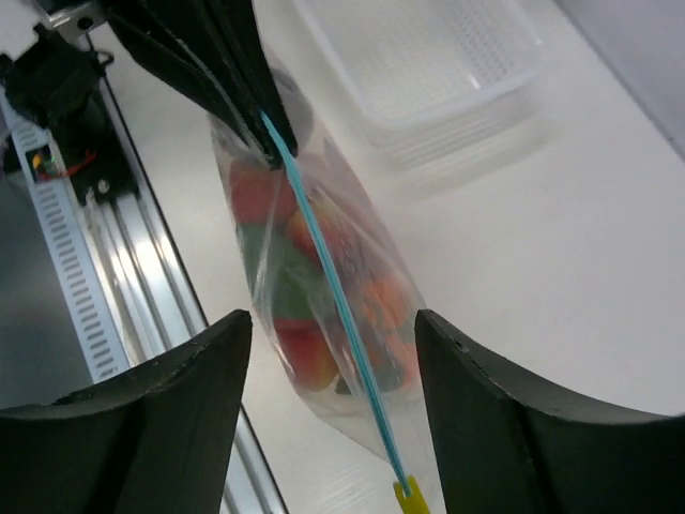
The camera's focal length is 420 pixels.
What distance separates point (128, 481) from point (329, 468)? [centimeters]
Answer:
approx. 42 cm
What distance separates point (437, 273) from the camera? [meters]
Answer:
approx. 0.52 m
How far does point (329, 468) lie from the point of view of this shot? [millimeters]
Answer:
approx. 442 mm
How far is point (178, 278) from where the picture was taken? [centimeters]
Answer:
approx. 49 cm
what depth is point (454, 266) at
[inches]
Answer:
approx. 21 in
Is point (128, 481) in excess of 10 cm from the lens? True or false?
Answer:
false
